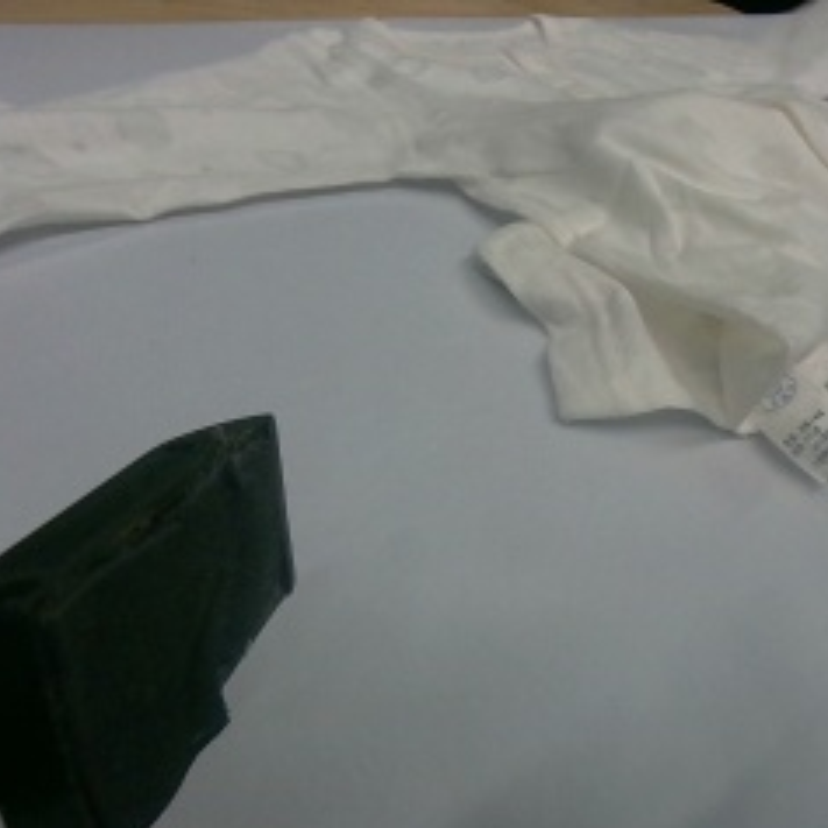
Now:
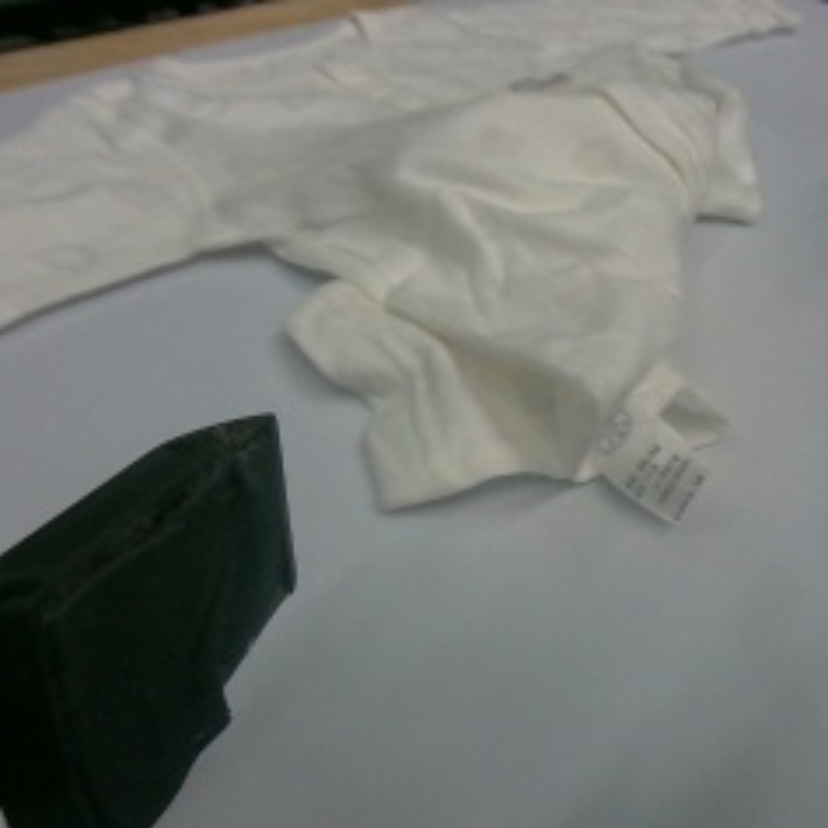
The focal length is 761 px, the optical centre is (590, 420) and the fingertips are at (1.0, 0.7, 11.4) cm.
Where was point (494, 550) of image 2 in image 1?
[661, 472]
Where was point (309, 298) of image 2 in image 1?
[500, 231]
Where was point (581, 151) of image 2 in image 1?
[760, 155]
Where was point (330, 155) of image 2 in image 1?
[525, 118]
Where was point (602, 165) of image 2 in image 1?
[777, 171]
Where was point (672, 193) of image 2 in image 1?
out of view
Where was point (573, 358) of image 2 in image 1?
[764, 311]
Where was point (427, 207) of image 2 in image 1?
[620, 172]
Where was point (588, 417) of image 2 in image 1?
[772, 366]
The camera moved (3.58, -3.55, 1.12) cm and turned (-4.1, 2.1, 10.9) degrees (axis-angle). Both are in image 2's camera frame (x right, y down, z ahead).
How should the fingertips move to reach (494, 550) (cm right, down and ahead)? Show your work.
Match in image 1: (661, 472)
Lens distortion: small
With the camera's turn undone = (661, 472) rotated by (4.1, -2.1, -10.9) degrees = (636, 406)
Shift in y = 406 - 550 = -144 px
Pixels from centre = 406 - 420 = -14 px
Depth = (focal length * move down - pixels from centre * move ahead) / shift = (761 * (-3.55) - (-14) * 1.12) / (-144) = (-2701.55 - (-15.68)) / (-144) = -2685.87 / (-144) = 18.7 cm
Right of the camera = (x - centre x) * depth / focal length = (494 - 590) * 18.7 / 761 = -2.4 cm
Down from the camera = (y - centre y) * depth / focal length = (550 - 420) * 18.7 / 761 = 3.2 cm
From the fingertips = (right, down, depth) - fingertips = (-2.4, 3.2, 18.7) - (1.0, 0.7, 11.4) = (-3.4, 2.5, 7.3) cm
Would the fingertips close on that exact spot? no
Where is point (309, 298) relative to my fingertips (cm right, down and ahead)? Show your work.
Match in image 1: (500, 231)
Lens distortion: small
With the camera's turn undone = (500, 231) rotated by (4.1, -2.1, -10.9) degrees = (429, 195)
Shift in x = 429 - 309 = 120 px
Pixels from centre = 429 - 590 = -161 px
Depth = (focal length * move right - pixels from centre * move ahead) / shift = (761 * 3.58 - (-161) * 1.12) / 120 = (2724.38 - (-180.32)) / 120 = 2904.7 / 120 = 24.2 cm
Right of the camera = (x - centre x) * depth / focal length = (309 - 590) * 24.2 / 761 = -8.9 cm
Down from the camera = (y - centre y) * depth / focal length = (298 - 420) * 24.2 / 761 = -3.9 cm
From the fingertips = (right, down, depth) - fingertips = (-8.9, -3.9, 24.2) - (1.0, 0.7, 11.4) = (-9.9, -4.6, 12.8) cm
Would the fingertips close on that exact spot? no
